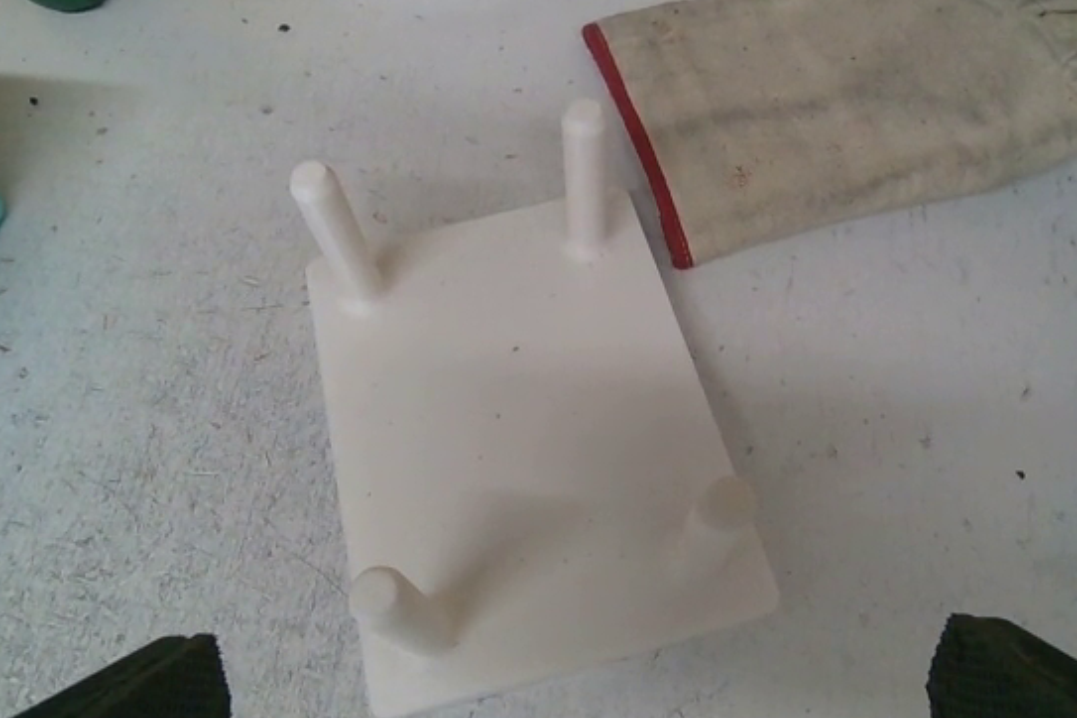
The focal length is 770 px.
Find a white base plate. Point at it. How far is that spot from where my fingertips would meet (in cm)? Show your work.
Where the fingertips would meet: at (563, 665), depth ≈ 9.6 cm
White base plate: at (522, 443), depth ≈ 24.2 cm
Forward = object depth − fingertip depth = 24.2 − 9.6 = 14.6 cm
Right of the fingertips ≈ -1.1 cm
Down from the fingertips ≈ -1.9 cm
Total distance = √(forward² + right² + down²) = √(14.6² + (-1.1)² + (-1.9)²) = 14.8 cm
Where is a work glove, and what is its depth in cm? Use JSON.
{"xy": [879, 66], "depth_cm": 30.0}
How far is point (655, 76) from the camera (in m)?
0.31
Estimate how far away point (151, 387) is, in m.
0.27
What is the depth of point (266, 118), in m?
0.32
